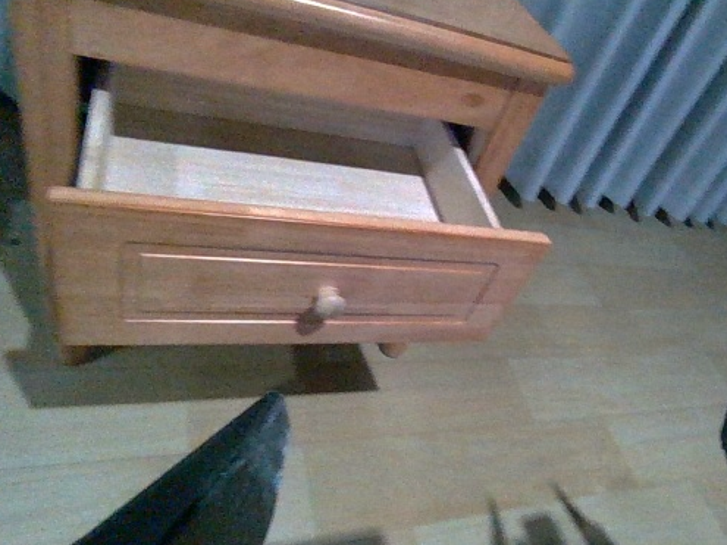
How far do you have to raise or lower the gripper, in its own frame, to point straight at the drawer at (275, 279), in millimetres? Move 144 millimetres down.
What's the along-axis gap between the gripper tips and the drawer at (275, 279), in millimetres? That'd be 315 millimetres.
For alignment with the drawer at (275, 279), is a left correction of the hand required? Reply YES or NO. YES.
